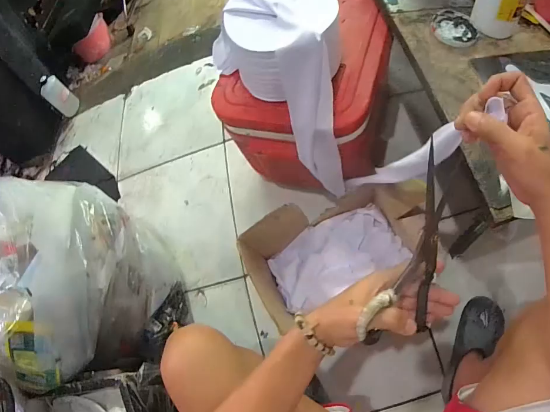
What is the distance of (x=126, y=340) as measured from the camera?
2.408 feet

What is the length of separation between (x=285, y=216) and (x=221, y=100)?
0.265 m

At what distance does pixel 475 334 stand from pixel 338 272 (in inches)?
12.99

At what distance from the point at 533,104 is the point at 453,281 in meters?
0.606

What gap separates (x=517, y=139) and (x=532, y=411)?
0.346 m

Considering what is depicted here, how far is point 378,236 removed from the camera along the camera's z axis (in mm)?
743

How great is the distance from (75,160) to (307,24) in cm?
103.0

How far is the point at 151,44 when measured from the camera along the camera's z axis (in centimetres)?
138.4

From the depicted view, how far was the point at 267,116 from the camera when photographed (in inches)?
26.15

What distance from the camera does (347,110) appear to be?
0.631 m

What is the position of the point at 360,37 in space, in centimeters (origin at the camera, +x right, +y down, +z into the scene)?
(15.9, -35.6, 68.9)

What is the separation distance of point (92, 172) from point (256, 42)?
83.5 centimetres

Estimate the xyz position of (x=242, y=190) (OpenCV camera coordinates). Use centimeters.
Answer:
(-9.0, -4.2, 100.0)

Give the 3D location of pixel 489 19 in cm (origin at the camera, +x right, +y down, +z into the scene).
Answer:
(37.0, -36.1, 52.4)

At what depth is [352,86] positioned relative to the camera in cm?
64.3

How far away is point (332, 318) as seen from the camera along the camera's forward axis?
0.352 metres

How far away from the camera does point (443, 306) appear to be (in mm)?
388

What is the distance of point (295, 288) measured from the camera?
0.730 meters
